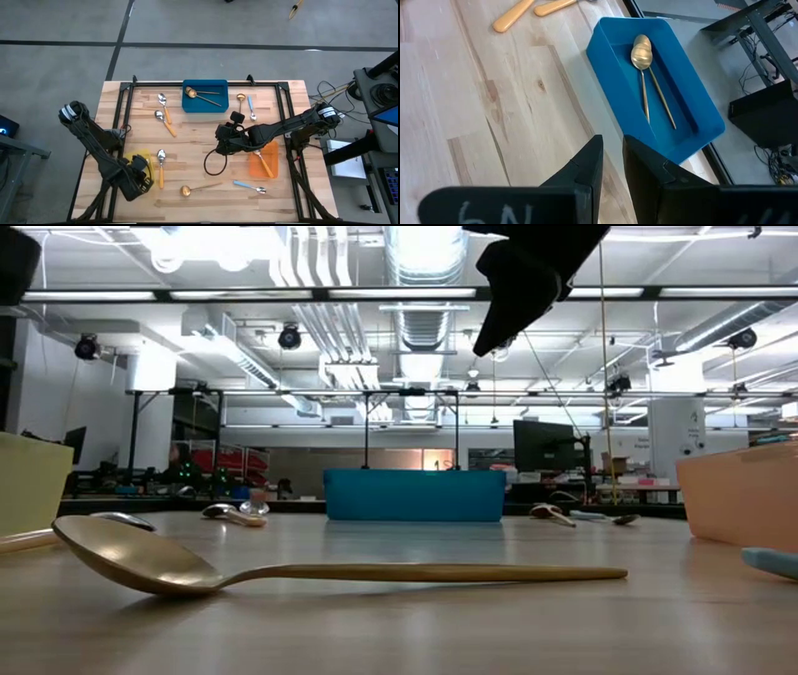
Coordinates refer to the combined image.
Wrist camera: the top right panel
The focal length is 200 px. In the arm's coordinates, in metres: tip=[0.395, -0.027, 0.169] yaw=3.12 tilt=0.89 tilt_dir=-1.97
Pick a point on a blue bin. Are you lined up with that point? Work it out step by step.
Blue bin: at (683, 134)
Where the gripper would land if lowered vertically: (547, 181)
Offset right in the picture: about 0.264 m
Offset up in the picture: about 0.104 m
Picture right, in the arm's axes = (cos(yaw), sin(yaw)) = (cos(3.12), sin(3.12)) = (-1.000, 0.022)
Picture up, in the arm's axes = (-sin(yaw), cos(yaw)) = (-0.022, -1.000)
Move = offset right * picture right + offset up * picture up = 0.264 * (-1.000, 0.022) + 0.104 * (-0.022, -1.000) = (-0.266, -0.098) m
Goal = tip + move = (0.395, -0.027) + (-0.266, -0.098) = (0.129, -0.125) m
Distance to move = sqrt((-0.266)^2 + (-0.098)^2) = 0.283 m
Lined up (within 0.02 m)? 0.283 >= 0.02, so no
